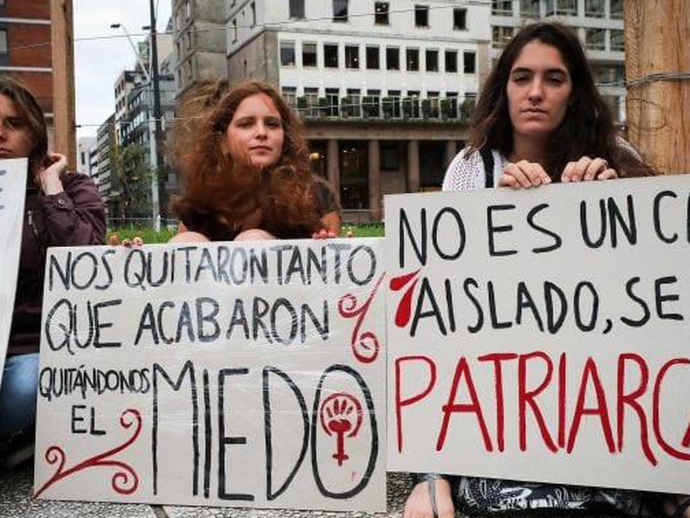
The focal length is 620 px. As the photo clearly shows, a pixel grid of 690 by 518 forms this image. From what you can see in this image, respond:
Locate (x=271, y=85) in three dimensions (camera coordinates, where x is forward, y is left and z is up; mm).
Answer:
(2893, 342, 799)

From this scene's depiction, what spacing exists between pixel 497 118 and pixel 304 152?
3.05ft

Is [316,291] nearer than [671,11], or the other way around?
[316,291]

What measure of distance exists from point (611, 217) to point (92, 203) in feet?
6.23

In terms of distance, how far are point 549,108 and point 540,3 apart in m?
48.6

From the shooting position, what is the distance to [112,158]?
4393 cm

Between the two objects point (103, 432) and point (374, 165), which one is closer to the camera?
point (103, 432)

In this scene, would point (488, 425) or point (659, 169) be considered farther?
point (659, 169)

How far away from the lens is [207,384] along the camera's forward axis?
195 centimetres

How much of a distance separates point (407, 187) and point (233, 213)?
34.8 meters

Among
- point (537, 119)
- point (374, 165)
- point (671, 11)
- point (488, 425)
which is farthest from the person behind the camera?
point (374, 165)

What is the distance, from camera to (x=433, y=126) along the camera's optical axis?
3611 centimetres

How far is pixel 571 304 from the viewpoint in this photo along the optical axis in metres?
1.80

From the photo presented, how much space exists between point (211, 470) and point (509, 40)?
1860 millimetres

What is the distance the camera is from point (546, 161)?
2283 millimetres

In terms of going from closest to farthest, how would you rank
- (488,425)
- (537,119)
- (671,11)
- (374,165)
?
1. (488,425)
2. (537,119)
3. (671,11)
4. (374,165)

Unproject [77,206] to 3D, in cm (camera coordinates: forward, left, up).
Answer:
(243, 106, 21)

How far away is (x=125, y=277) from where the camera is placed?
210cm

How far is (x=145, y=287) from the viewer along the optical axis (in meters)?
2.08

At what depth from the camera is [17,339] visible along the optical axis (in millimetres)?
2197

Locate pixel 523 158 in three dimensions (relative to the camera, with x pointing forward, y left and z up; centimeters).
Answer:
(232, -65, 37)

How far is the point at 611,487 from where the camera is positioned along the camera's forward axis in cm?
170

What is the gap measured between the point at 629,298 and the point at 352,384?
833 millimetres
